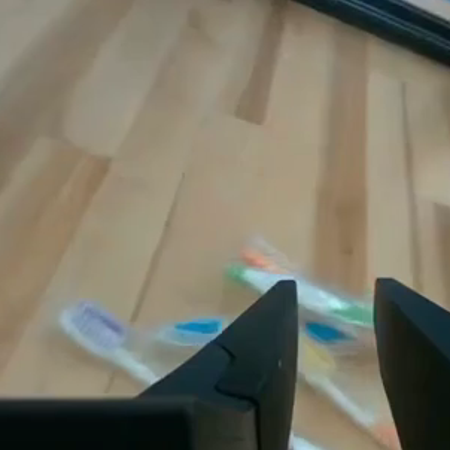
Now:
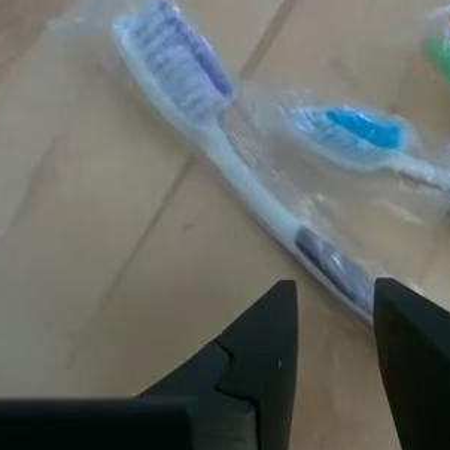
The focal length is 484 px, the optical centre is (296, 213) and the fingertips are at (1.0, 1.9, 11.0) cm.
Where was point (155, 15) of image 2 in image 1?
[79, 310]
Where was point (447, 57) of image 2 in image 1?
[237, 275]
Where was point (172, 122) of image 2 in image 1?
[98, 354]
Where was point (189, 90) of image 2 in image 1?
[103, 337]
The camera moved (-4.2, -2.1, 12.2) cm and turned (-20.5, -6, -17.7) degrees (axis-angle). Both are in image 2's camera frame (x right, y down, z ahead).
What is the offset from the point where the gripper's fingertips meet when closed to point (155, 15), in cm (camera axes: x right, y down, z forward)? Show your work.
Match in image 1: (79, 310)
Lens distortion: small
Corrected for the turn = (79, 310) rotated by (20.5, 6, 17.7) degrees = (142, 76)
Disparity in y = 76 - 15 = 61 px
Pixels from centre = 76 - 213 = -137 px
Depth = (focal length × move down - pixels from centre × move ahead) / disparity = (484 × (-2.1) - (-137) × 12.2) / 61 = (-1016.4 - (-1671.4)) / 61 = 655 / 61 = 10.7 cm
Right of the camera = (x - centre x) × depth / focal length = (155 - 296) × 10.7 / 484 = -3.1 cm
Down from the camera = (y - centre y) × depth / focal length = (15 - 213) × 10.7 / 484 = -4.4 cm
From the fingertips = (right, down, depth) - fingertips = (-3.1, -4.4, 10.7) - (1.0, 1.9, 11.0) = (-4.1, -6.3, -0.3) cm
Is that point where the fingertips would close? no
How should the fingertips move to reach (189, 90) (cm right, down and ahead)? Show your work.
Match in image 1: (103, 337)
Lens distortion: small
Corrected for the turn = (103, 337) rotated by (20.5, 6, 17.7) degrees = (159, 108)
Disparity in x = 159 - 189 = -30 px
Pixels from centre = 159 - 296 = -137 px
Depth = (focal length × move right - pixels from centre × move ahead) / disparity = (484 × (-4.2) - (-137) × 12.2) / (-30) = (-2032.8 - (-1671.4)) / (-30) = -361.4 / (-30) = 12.0 cm
Right of the camera = (x - centre x) × depth / focal length = (189 - 296) × 12.0 / 484 = -2.7 cm
Down from the camera = (y - centre y) × depth / focal length = (90 - 213) × 12.0 / 484 = -3.0 cm
From the fingertips = (right, down, depth) - fingertips = (-2.7, -3.0, 12.0) - (1.0, 1.9, 11.0) = (-3.7, -4.9, 1.0) cm
Is that point where the fingertips would close? no
